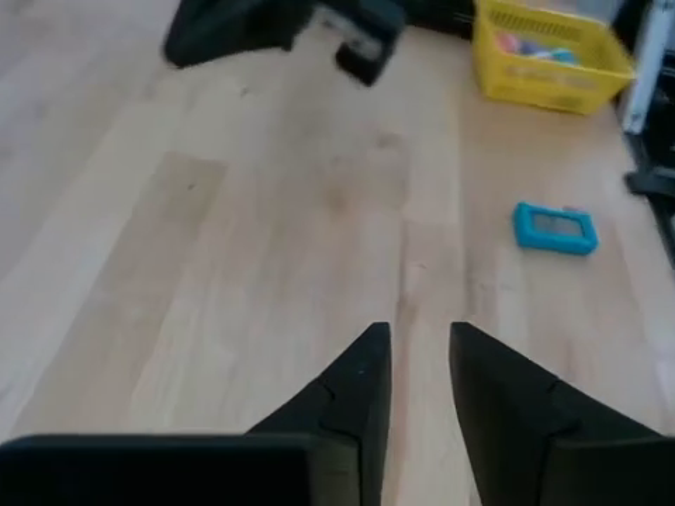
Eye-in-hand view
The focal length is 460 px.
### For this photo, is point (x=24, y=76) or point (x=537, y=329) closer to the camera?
Comparing point (x=24, y=76) with point (x=537, y=329), the nearer to the camera is point (x=537, y=329).

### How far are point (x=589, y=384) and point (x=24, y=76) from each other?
The 3D distance between point (x=589, y=384) and point (x=24, y=76) comes to 48.0 centimeters.

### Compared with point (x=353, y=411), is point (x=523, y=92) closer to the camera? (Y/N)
N

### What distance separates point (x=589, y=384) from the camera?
Point (x=589, y=384) lies at roughly 28.5 centimeters from the camera.

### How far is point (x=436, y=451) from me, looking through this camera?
The distance from the camera to point (x=436, y=451) comes out to 24.9 centimeters.

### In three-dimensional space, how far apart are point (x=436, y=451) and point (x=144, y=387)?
The direct distance between point (x=436, y=451) and point (x=144, y=387) works out to 16.3 centimeters.

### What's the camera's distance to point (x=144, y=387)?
Point (x=144, y=387) appears at a camera distance of 25.1 centimeters.

